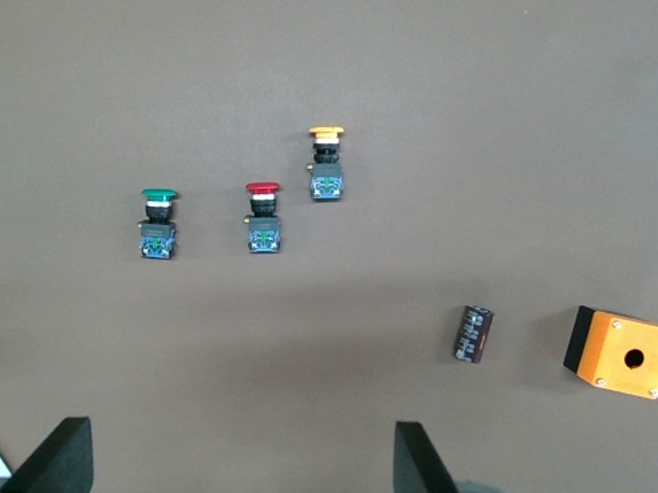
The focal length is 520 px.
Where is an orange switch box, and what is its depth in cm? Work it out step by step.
Pixel: (617, 351)
Edges: (609, 388), (629, 316)
Span in the image = sqrt((629 - 609)**2 + (388 - 316)**2) = 75 px
Physical span ~ 8.1 cm
Distance = focal length * physical span / span in the image = 520 * 8.1 / 75 = 56.2 cm
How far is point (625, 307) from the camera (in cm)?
60.6
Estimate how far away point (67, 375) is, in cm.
64.0
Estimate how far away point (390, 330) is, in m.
0.62
